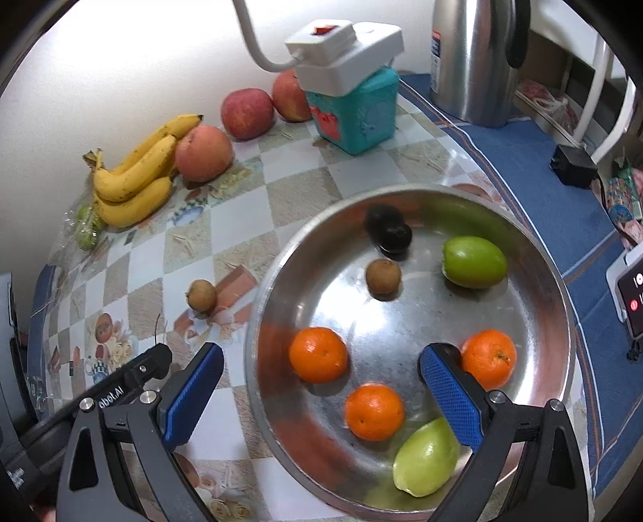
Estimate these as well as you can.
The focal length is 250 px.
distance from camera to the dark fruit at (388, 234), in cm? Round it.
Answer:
17 cm
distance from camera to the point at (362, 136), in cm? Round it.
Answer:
21 cm
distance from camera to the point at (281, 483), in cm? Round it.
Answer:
13 cm
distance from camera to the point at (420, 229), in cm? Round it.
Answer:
18 cm
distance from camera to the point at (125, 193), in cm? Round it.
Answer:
24 cm
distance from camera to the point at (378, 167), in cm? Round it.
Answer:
22 cm
